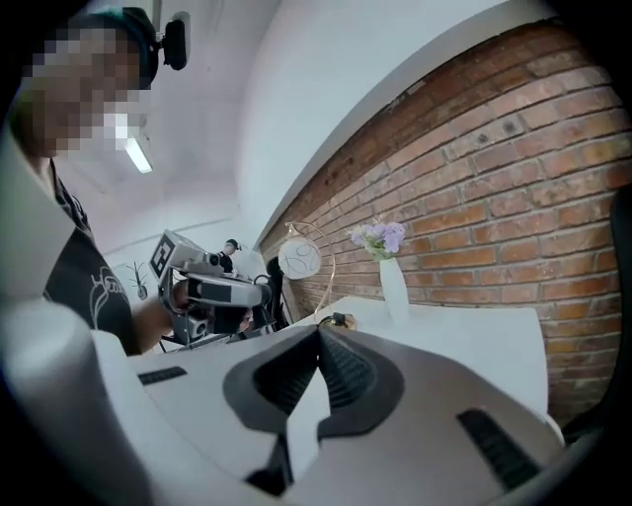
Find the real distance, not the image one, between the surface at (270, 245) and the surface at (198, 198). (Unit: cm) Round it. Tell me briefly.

The distance from the surface at (270, 245) to the surface at (198, 198) is 211 cm.

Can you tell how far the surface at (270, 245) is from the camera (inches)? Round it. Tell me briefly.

The surface at (270, 245) has a depth from the camera of 79 in.

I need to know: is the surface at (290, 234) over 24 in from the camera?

Nope

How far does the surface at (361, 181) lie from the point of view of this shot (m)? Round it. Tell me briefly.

The camera sees the surface at (361, 181) at a depth of 0.56 m.

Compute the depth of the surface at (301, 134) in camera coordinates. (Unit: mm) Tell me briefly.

From the viewpoint of this photo, the surface at (301, 134) is 571 mm away.

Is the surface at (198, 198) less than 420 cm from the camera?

Yep

